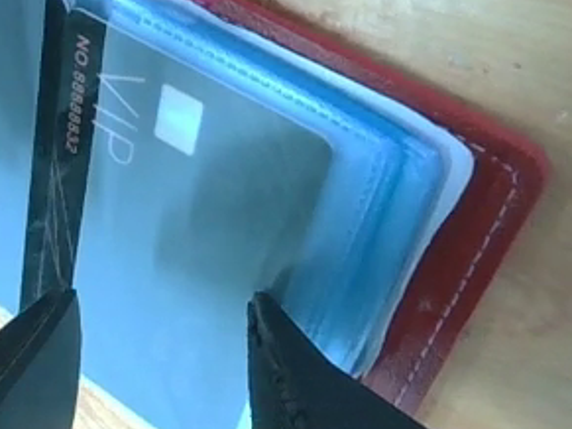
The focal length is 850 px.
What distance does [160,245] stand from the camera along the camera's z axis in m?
0.160

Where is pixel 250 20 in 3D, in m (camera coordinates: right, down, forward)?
(-0.006, -0.032, 0.137)

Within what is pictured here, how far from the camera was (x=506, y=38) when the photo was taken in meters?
0.119

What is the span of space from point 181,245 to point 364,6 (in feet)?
0.184

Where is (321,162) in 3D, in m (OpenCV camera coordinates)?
(0.005, -0.008, 0.134)

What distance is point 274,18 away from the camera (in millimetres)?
135

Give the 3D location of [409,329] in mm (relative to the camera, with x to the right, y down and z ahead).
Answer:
(20, 19, 147)

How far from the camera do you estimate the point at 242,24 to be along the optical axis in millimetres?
138

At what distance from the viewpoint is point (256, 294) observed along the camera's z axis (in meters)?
0.148

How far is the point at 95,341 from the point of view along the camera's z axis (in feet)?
0.601

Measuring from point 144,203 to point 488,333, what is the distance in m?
0.065

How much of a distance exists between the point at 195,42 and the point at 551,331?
72 mm

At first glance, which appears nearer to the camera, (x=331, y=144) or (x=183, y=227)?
(x=331, y=144)

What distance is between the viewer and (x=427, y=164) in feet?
0.414

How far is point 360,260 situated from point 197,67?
1.61 inches

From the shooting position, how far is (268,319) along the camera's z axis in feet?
0.418

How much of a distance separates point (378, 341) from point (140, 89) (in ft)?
0.196

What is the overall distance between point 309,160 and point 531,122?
3.3 centimetres

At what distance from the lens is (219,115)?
0.140 metres

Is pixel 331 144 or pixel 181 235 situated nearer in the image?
pixel 331 144
